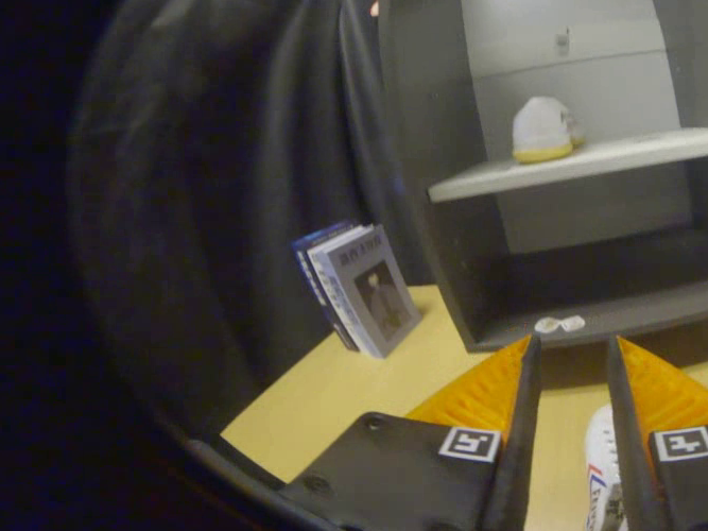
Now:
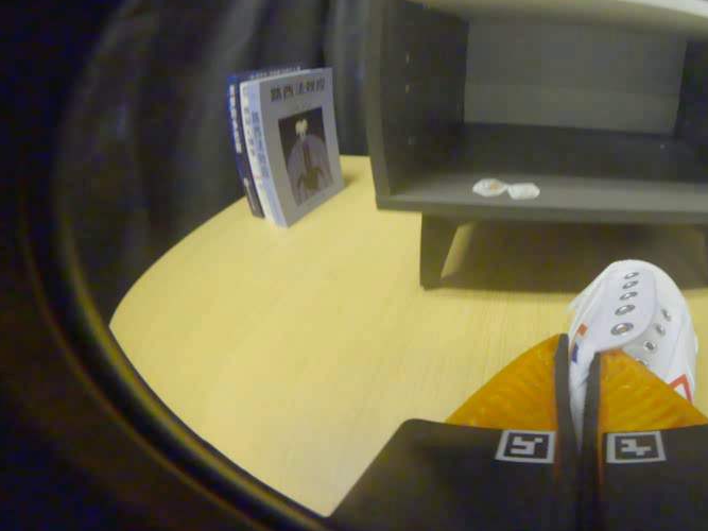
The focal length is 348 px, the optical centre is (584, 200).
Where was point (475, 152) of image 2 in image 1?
[526, 290]
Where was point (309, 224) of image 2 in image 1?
[402, 353]
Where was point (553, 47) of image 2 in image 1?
hidden
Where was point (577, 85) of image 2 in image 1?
[598, 202]
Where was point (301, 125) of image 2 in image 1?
[373, 279]
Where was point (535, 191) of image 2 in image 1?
[582, 322]
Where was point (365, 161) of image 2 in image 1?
[433, 293]
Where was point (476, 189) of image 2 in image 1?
[537, 328]
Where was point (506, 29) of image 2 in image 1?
hidden
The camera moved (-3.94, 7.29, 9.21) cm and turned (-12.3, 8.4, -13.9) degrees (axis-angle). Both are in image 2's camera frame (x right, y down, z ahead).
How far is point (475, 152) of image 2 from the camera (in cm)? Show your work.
Same point in image 1: (526, 290)
Lens distortion: too large to triangulate
Estimated depth ≈ 37.7 cm
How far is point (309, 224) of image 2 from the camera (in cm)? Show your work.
Same point in image 1: (402, 353)
Lens distortion: too large to triangulate
Estimated depth ≈ 40.9 cm
